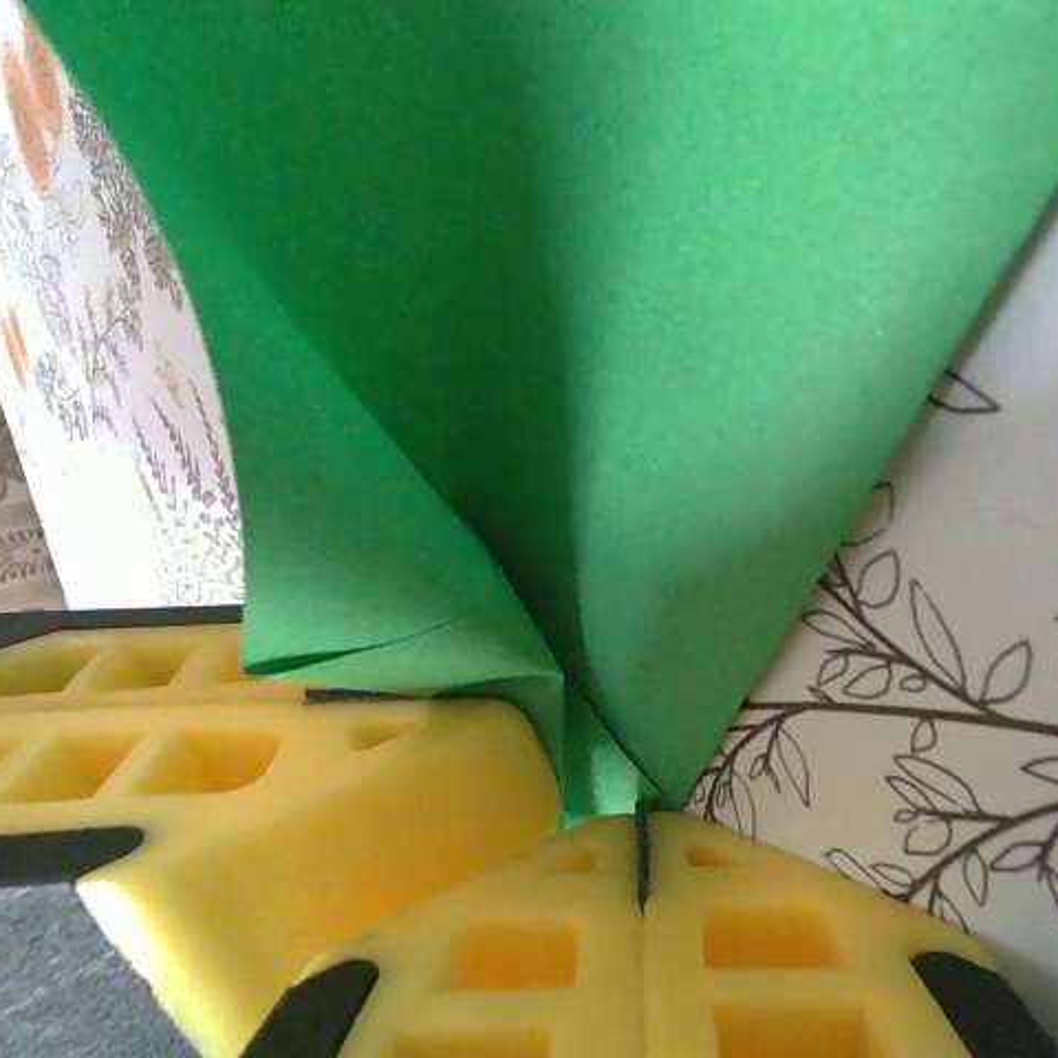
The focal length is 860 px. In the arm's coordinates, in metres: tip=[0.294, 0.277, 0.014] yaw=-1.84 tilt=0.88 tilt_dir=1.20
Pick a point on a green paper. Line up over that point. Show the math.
Green paper: at (585, 296)
Spot straight below the gripper: (660, 846)
Error right in the image ≈ -0.002 m
Error up in the image ≈ 0.059 m
Image right, in the arm's axes = (cos(yaw), sin(yaw)) = (cos(-1.84), sin(-1.84)) = (-0.266, -0.964)
Image up, in the arm's axes = (-sin(yaw), cos(yaw)) = (0.964, -0.266)
Move = error right × image right + error up × image up = -0.002 × (-0.266, -0.964) + 0.059 × (0.964, -0.266) = (0.057, -0.014) m
Target = tip + move = (0.294, 0.277) + (0.057, -0.014) = (0.351, 0.263) m
Distance to move = √(0.057² + (-0.014)²) = 0.059 m
Lined up already (within 0.02 m)? 0.059 ≥ 0.02, so no
